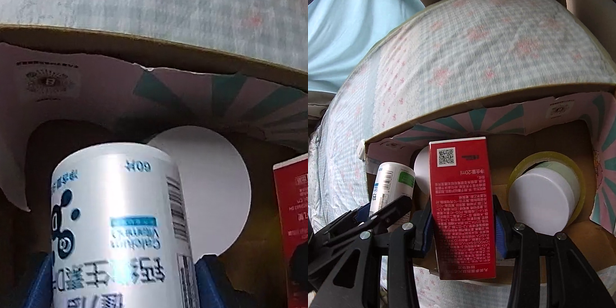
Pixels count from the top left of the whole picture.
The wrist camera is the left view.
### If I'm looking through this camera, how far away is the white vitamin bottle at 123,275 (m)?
0.087 m.

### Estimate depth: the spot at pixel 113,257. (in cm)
9.0 cm.

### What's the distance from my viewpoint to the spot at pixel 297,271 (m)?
0.128 m.

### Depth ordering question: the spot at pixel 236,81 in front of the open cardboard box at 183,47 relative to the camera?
No.

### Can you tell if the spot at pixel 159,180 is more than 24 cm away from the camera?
No.

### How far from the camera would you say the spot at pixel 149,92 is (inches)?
6.2 in.

